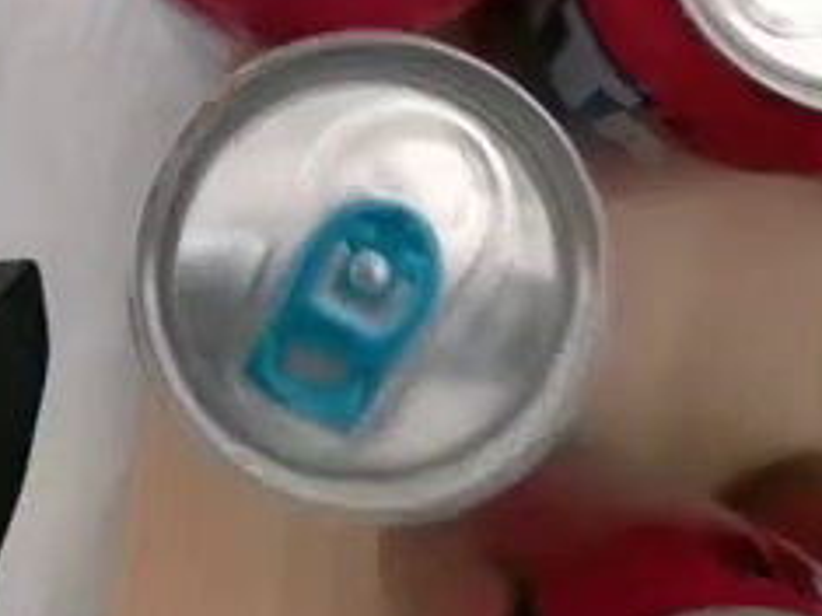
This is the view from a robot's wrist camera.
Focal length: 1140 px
How wide is the silver can at (372, 288), for grasping purposes (centimeters)? Use a full sentence.
The silver can at (372, 288) measures 5.1 cm across.
What's the camera's distance to the silver can at (372, 288) (centimeters)? Use a full sentence.
Measured from the camera, the silver can at (372, 288) is 12.6 cm away.
